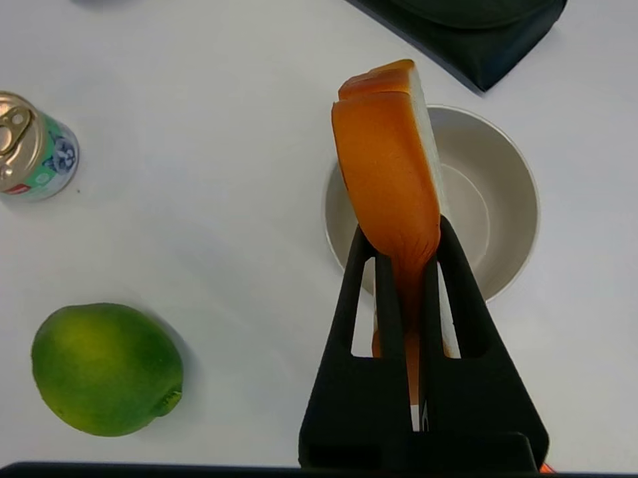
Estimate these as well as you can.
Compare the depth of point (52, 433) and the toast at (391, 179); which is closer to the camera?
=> toast at (391, 179)
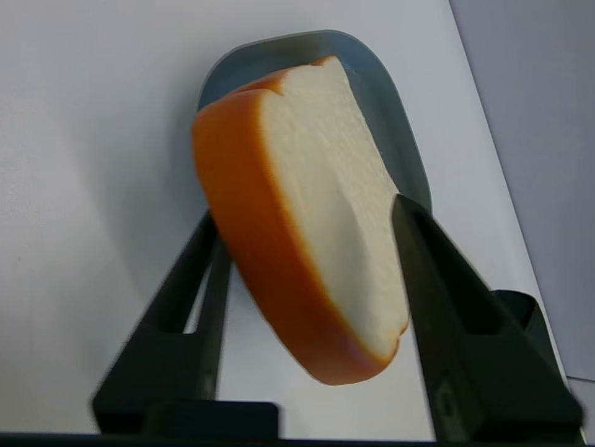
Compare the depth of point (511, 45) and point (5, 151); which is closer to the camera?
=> point (5, 151)
